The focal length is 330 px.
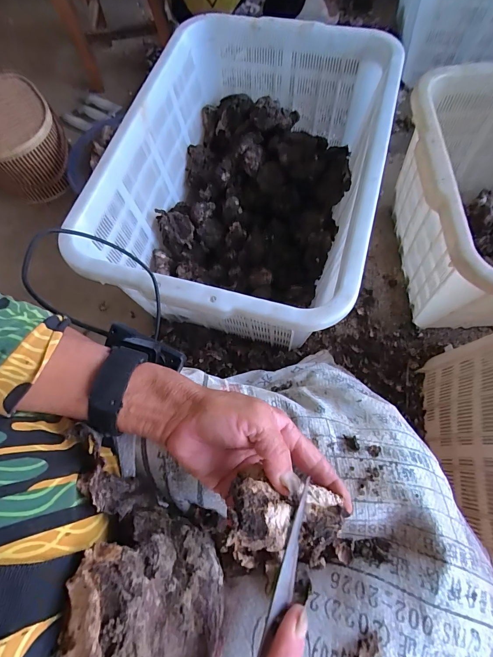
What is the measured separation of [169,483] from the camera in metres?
0.268

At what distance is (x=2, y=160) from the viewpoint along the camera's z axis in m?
0.758

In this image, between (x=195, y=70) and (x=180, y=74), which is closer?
(x=180, y=74)

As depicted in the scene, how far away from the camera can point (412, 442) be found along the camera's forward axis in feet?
0.928

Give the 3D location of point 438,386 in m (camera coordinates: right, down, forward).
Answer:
(0.350, 0.108, 0.595)

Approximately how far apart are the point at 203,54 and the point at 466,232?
0.693m

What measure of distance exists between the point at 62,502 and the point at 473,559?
0.304 metres

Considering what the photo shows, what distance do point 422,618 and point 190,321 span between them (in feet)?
1.805

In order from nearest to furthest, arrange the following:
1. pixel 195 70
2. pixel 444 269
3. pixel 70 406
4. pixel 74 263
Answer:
pixel 70 406
pixel 74 263
pixel 444 269
pixel 195 70

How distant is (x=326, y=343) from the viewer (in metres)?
0.712

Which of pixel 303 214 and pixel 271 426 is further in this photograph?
pixel 303 214

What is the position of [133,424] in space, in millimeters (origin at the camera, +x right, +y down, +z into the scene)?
(-85, 72, 244)

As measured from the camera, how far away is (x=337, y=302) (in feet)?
1.429

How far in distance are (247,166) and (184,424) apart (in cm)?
63.9

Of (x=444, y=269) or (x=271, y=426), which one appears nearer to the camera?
(x=271, y=426)

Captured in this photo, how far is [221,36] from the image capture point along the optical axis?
727mm

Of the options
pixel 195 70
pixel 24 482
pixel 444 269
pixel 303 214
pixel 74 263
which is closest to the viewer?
pixel 24 482

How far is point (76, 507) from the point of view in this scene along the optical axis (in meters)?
0.220

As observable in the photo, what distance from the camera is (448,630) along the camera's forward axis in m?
0.219

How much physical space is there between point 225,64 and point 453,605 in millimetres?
1022

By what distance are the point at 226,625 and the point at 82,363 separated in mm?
221

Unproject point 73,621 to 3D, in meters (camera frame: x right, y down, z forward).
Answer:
(-0.100, 0.170, 0.185)

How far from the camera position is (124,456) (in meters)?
0.266
